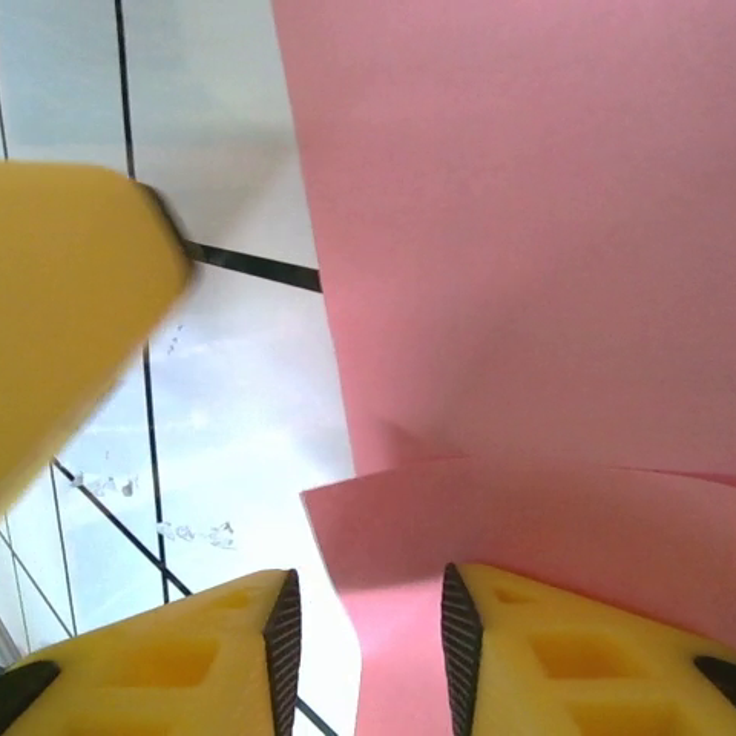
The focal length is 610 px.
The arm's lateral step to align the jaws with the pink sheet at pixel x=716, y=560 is 38 millimeters to the right.
